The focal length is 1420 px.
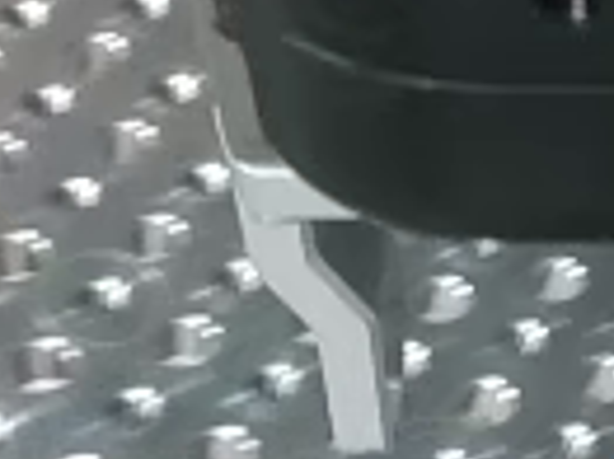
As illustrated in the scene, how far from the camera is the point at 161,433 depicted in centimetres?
20.5

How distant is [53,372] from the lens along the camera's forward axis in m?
0.210

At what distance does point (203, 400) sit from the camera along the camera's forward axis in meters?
0.209

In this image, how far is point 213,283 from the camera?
0.222 metres

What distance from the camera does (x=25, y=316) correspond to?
216 millimetres

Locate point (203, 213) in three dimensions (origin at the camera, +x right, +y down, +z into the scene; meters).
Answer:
(-0.016, -0.002, 0.231)

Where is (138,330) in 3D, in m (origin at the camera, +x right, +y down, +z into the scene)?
(-0.024, 0.015, 0.216)

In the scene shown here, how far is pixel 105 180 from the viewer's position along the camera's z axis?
23.3cm

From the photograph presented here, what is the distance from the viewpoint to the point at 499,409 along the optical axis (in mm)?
211

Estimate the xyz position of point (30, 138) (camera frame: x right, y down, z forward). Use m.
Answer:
(-0.043, -0.014, 0.238)

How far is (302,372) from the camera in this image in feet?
0.700

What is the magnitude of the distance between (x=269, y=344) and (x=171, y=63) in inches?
2.34

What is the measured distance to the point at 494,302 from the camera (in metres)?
0.225
